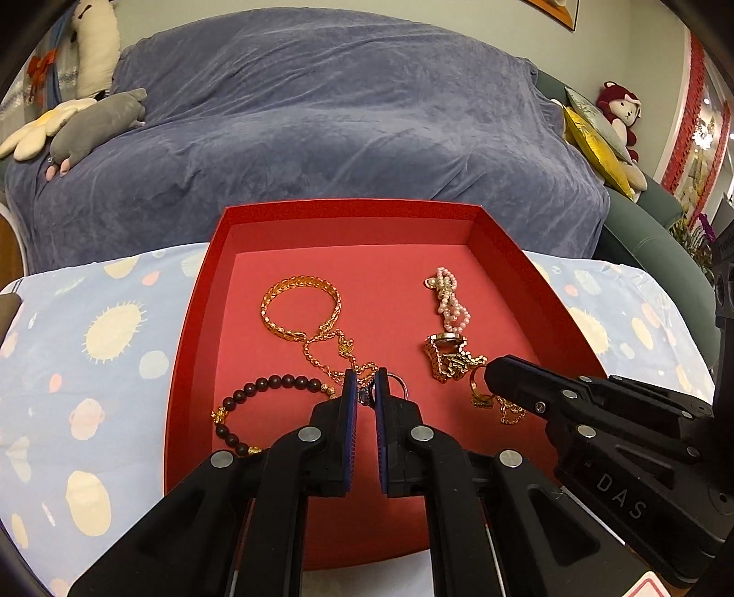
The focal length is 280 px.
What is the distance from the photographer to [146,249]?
23.28 inches

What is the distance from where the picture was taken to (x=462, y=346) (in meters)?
0.183

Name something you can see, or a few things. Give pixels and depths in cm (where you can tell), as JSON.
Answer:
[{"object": "gold ring", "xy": [477, 383]}, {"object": "gold chain", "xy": [316, 339]}, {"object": "red box", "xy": [357, 211], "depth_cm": 23.9}, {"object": "silver ring", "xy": [397, 385]}]

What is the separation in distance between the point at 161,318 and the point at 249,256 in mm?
97

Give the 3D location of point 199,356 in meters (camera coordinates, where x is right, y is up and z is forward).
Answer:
(-0.096, -0.027, 0.140)

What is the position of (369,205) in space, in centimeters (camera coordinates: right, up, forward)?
(0.0, 9.0, 23.8)

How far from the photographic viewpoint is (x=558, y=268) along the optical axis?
304 millimetres

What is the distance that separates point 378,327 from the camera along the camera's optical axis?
0.204 meters

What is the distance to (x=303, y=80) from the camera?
715 millimetres

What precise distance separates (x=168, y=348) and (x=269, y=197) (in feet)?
1.722

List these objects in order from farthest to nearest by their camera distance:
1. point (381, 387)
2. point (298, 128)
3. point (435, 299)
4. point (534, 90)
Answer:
point (534, 90)
point (298, 128)
point (435, 299)
point (381, 387)

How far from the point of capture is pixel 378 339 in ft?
0.647

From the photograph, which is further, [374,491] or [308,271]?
[308,271]

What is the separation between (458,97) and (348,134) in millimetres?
631

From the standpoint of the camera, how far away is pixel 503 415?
0.535ft

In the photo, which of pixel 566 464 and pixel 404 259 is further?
pixel 404 259

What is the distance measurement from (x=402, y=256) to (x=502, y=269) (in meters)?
0.094

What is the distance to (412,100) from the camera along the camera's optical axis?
0.812 metres
